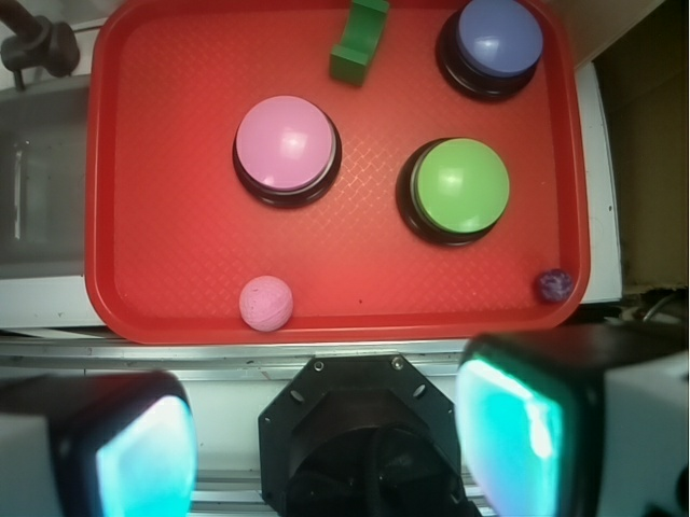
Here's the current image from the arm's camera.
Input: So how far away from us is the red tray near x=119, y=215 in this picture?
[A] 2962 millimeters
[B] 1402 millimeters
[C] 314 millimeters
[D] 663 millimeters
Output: C
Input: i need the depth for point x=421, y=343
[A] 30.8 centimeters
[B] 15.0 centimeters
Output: A
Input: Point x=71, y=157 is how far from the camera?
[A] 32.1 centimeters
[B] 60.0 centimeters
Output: A
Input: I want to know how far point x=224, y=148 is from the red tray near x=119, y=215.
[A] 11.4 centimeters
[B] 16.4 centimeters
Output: A
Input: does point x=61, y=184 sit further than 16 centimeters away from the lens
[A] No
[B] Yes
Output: B
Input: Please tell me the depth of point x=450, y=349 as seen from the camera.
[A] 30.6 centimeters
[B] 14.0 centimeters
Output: A
